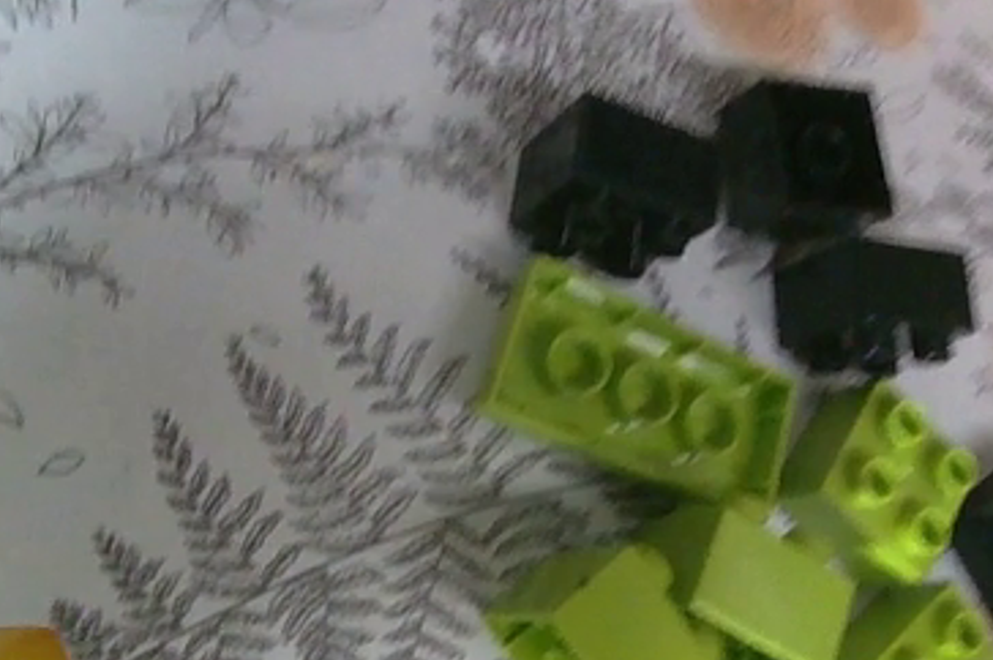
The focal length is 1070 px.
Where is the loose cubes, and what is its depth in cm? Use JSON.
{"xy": [615, 181], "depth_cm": 19.6}
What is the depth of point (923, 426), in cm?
22.5
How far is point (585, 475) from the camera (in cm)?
21.2
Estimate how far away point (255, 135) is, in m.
0.201
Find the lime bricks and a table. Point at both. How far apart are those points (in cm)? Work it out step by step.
Lime bricks: pixel (642, 383), depth ≈ 21.3 cm
Table: pixel (110, 173), depth ≈ 18.7 cm
Difference across the image ≈ 10.3 cm
Depth difference = 21.3 - 18.7 = 2.6 cm
Total distance = √(difference across the image² + depth difference²) = √(10.3² + 2.6²) = 10.6 cm
